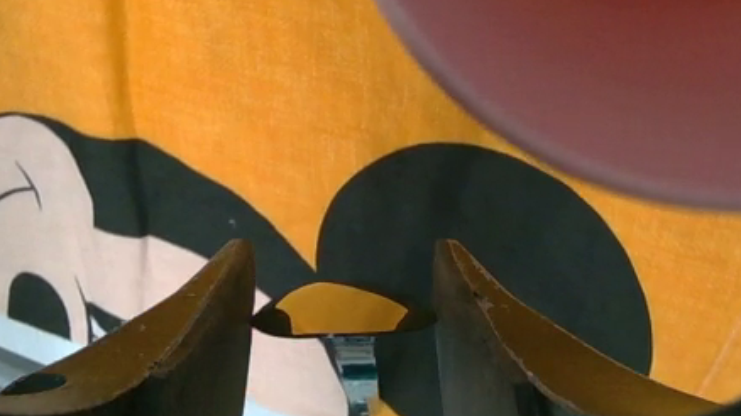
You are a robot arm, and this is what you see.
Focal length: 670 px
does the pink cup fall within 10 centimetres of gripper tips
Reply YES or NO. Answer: YES
